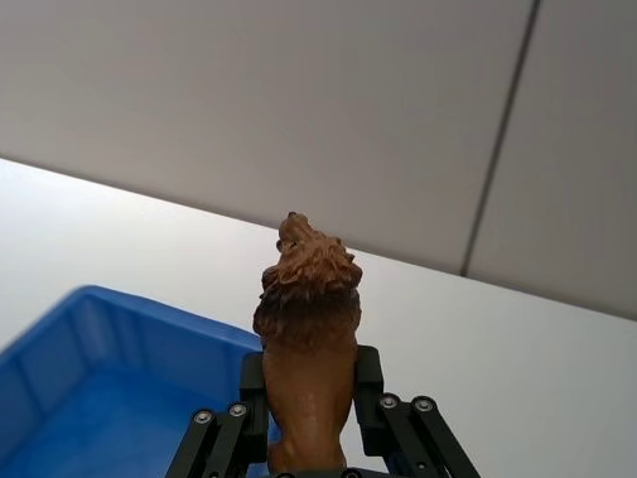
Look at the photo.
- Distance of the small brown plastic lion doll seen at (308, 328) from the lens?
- I'd estimate 155 mm.
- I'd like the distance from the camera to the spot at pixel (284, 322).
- The spot at pixel (284, 322) sits about 156 mm away.
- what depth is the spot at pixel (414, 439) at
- The camera is 136 mm from the spot at pixel (414, 439).
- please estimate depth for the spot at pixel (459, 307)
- Close to 462 mm.
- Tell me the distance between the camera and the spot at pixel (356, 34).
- Around 424 mm.
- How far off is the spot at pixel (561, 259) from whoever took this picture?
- Approximately 462 mm.
